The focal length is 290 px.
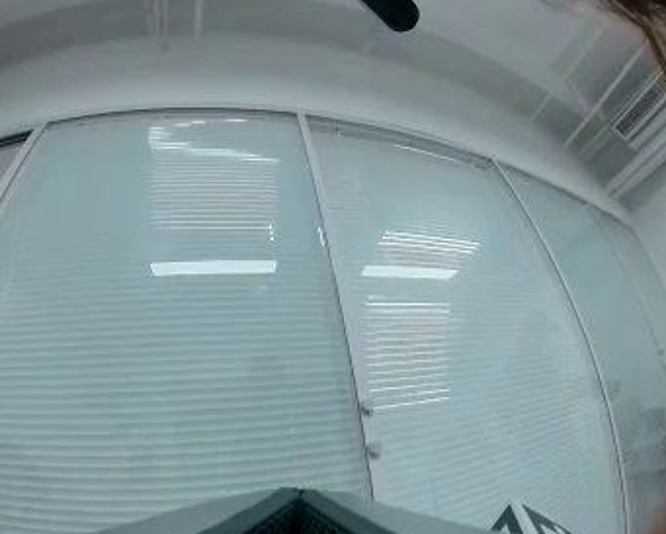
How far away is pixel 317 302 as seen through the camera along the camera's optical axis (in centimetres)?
76.2

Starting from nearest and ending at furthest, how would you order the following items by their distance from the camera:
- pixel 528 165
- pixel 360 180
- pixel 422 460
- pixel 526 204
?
pixel 422 460 < pixel 360 180 < pixel 526 204 < pixel 528 165

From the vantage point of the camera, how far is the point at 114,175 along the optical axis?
858 mm

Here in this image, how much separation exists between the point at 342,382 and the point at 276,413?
0.174 meters

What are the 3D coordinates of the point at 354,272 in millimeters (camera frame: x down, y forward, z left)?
(16, 856, -61)

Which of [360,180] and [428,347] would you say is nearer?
[428,347]

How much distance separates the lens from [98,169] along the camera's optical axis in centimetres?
86.0

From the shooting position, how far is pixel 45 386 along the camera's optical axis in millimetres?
444

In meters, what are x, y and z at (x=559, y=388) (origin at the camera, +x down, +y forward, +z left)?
(0.373, 0.866, -0.820)

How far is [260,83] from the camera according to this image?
146.0cm

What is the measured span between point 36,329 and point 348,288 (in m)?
0.826

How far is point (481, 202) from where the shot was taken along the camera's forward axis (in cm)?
137.0

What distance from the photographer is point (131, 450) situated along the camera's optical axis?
43.2 centimetres

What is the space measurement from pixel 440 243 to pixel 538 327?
0.484 m

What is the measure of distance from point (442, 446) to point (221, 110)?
1463 millimetres

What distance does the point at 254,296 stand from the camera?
721mm

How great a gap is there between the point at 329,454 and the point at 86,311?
0.676m

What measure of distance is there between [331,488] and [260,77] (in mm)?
1826

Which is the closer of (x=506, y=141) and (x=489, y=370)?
(x=489, y=370)

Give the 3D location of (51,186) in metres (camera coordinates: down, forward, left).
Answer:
(-0.340, 0.770, 0.922)

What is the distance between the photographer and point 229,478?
457 millimetres

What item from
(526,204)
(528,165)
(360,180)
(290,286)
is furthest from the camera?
(528,165)
